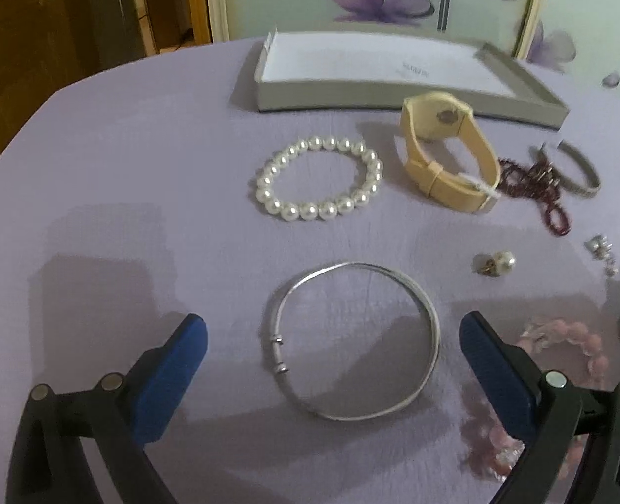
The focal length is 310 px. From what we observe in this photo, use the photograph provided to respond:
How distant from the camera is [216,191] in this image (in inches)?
6.72

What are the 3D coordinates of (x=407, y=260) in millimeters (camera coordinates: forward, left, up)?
(142, -47, -4)

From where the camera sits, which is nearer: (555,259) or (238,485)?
(238,485)

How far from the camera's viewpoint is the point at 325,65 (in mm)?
263

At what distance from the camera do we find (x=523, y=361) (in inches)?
2.71

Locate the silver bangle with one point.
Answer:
[356,340]

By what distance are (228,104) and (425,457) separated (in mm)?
270

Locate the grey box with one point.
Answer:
(401,80)

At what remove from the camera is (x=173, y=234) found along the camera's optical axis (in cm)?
15.5

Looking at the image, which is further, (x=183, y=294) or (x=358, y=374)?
(x=183, y=294)

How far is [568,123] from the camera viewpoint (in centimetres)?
22.9

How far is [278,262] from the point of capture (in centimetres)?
14.4

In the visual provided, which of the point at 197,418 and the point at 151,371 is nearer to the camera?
the point at 151,371

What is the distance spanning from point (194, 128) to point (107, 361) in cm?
17.5

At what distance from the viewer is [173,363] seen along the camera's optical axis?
0.278 feet

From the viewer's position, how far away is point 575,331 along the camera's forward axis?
0.342 ft

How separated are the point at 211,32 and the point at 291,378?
29.68 inches

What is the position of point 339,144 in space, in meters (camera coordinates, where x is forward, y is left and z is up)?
(0.184, -0.018, 0.068)

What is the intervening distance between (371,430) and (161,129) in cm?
24.8
